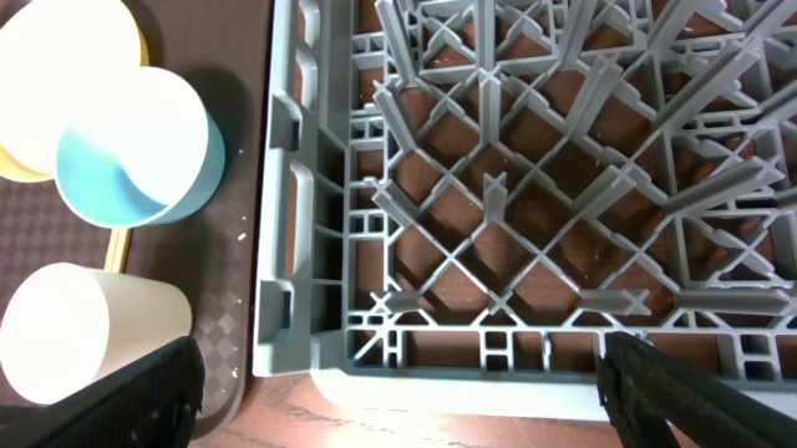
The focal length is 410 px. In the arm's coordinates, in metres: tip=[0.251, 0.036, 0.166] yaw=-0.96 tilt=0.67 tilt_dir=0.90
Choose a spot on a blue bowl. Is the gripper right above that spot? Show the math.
Blue bowl: at (131, 142)
Where the gripper would land: (453, 332)
Error right in the picture ≈ -0.254 m
Error up in the picture ≈ 0.144 m
Picture right, in the arm's axes = (cos(yaw), sin(yaw)) = (cos(-0.96), sin(-0.96)) = (0.574, -0.819)
Picture up, in the arm's axes = (-sin(yaw), cos(yaw)) = (0.819, 0.574)
Move = error right × picture right + error up × picture up = -0.254 × (0.574, -0.819) + 0.144 × (0.819, 0.574) = (-0.028, 0.291) m
Target = tip + move = (0.251, 0.036) + (-0.028, 0.291) = (0.223, 0.327) m
Length of the move = √((-0.028)² + 0.291²) = 0.292 m
Lined up (within 0.02 m)? 0.292 ≥ 0.02, so no
